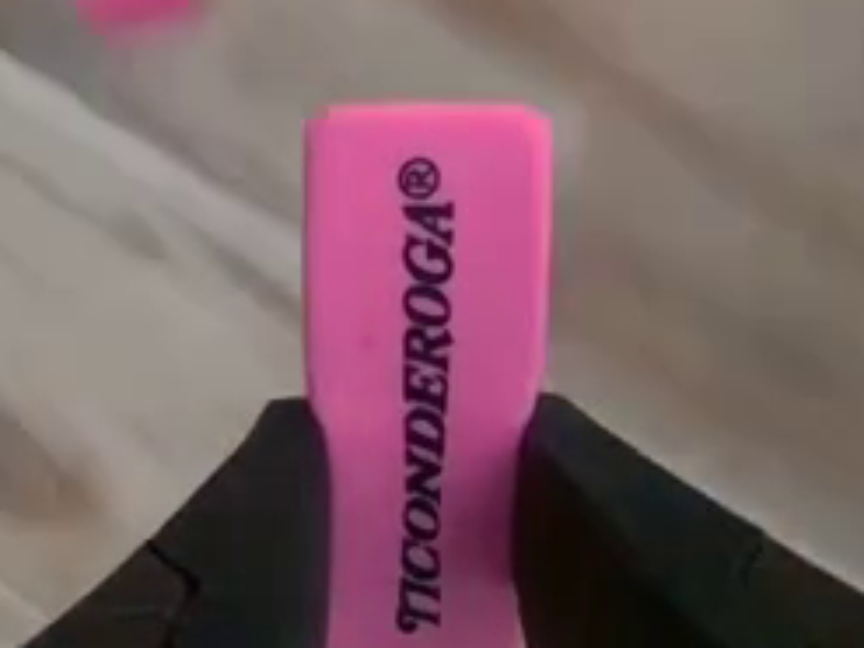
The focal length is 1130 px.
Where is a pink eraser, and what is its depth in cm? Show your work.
Pixel: (432, 320)
Edges: (309, 388), (536, 388)
Apparent span = 536 - 309 = 227 px
Physical span ≈ 1.9 cm
Depth = focal length × physical span / apparent span = 1130 × 1.9 / 227 = 9.5 cm
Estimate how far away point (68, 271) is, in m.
0.210
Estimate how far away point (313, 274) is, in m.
0.094
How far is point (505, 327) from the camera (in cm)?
9.5
